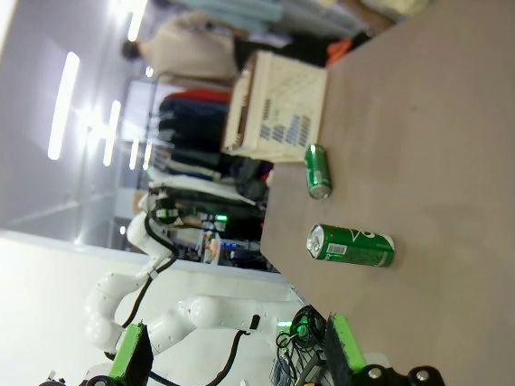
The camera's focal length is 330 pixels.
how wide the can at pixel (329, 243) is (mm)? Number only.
46
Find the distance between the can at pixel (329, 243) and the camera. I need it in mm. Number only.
431
